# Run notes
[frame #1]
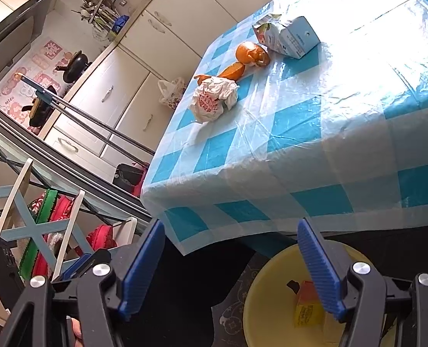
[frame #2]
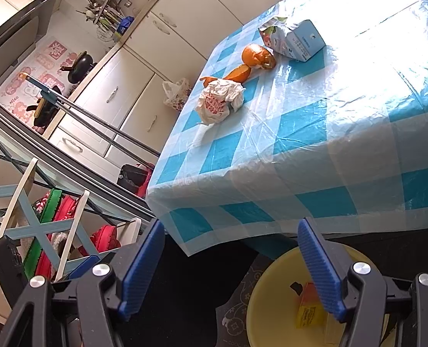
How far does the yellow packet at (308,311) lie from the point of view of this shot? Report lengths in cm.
40.0 cm

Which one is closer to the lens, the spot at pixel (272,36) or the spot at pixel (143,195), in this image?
the spot at pixel (272,36)

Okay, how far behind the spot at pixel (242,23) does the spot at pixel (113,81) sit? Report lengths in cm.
20.7 cm

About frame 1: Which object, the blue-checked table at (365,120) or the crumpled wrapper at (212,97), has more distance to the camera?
the crumpled wrapper

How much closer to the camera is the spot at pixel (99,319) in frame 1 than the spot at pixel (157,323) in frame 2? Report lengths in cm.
22.0 cm

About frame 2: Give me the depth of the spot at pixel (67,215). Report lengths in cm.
51.2 cm

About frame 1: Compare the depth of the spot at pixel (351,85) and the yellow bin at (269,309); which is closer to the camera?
the spot at pixel (351,85)

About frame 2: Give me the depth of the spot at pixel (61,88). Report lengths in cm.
155.5 cm

